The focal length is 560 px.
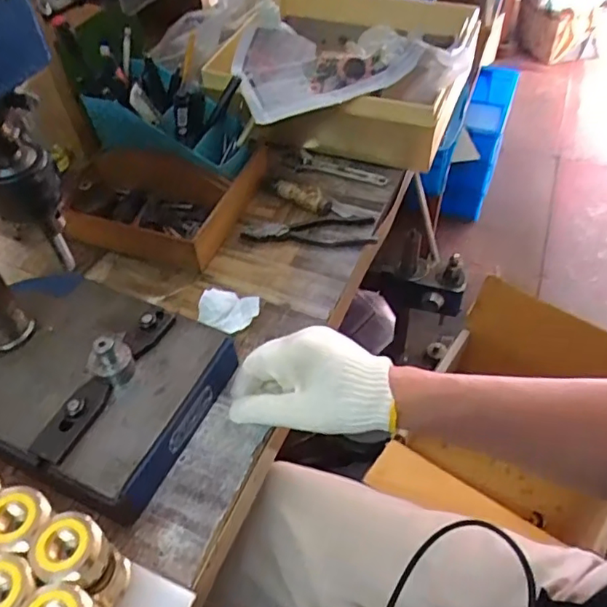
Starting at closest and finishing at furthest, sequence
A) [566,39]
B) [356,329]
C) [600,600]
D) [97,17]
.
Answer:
1. [600,600]
2. [97,17]
3. [356,329]
4. [566,39]

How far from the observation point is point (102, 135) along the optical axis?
66.3 centimetres

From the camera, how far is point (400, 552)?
54.6cm

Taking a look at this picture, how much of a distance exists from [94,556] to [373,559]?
288 mm

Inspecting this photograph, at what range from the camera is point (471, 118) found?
1504 millimetres

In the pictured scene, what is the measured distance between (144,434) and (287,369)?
0.414 feet

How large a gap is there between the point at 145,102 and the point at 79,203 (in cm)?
14.1

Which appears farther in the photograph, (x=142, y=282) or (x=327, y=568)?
(x=142, y=282)

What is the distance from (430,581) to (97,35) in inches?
26.81

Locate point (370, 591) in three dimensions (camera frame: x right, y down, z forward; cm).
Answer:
(6.5, 27.9, 53.9)

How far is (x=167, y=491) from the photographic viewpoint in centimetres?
46.7

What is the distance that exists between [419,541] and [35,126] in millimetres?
665

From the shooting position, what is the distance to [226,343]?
513 millimetres

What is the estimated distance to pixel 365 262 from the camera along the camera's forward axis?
61.7cm

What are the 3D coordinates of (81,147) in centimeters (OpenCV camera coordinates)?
(-29.6, -20.8, 73.9)

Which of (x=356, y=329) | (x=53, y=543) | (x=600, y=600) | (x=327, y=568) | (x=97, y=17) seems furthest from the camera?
(x=356, y=329)

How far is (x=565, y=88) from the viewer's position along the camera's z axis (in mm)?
2182

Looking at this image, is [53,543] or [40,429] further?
[40,429]

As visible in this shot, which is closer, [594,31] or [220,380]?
[220,380]

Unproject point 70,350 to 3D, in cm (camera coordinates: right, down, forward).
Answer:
(-21.3, 4.3, 50.7)

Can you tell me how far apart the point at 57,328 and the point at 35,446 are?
12.9 cm

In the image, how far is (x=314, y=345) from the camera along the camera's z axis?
46.5cm

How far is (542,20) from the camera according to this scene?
2173 millimetres
